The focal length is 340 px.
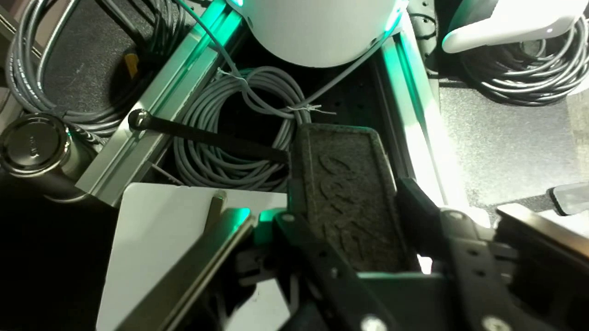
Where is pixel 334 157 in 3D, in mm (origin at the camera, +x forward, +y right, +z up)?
(169, 20, 4)

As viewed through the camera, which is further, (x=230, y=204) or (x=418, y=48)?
(x=418, y=48)

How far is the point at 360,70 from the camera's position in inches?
14.56

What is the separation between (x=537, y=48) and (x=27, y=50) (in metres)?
0.57

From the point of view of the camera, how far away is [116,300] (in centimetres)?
25.1

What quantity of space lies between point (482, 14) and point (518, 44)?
0.313 ft

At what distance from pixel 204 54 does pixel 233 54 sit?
1.16 inches

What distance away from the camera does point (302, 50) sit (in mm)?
291

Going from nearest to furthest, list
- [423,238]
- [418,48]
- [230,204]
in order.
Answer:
[423,238] → [230,204] → [418,48]

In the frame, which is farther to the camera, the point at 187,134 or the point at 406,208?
the point at 187,134

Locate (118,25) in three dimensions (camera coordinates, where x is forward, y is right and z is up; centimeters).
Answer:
(38.6, -20.0, 16.0)

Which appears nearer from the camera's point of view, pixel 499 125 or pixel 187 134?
pixel 187 134

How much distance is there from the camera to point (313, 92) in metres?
0.34

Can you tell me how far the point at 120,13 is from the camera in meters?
0.37

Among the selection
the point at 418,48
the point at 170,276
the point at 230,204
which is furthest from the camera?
the point at 418,48

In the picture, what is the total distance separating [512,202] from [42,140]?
1.423 feet

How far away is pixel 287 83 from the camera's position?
0.33 meters

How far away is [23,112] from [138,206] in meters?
0.20

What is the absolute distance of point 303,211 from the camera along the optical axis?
0.13 metres

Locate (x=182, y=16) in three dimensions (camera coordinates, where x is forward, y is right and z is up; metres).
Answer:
(0.355, -0.117, 0.158)

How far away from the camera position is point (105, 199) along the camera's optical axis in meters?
0.29

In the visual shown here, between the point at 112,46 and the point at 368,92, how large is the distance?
0.29 meters

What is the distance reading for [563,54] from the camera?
379 mm
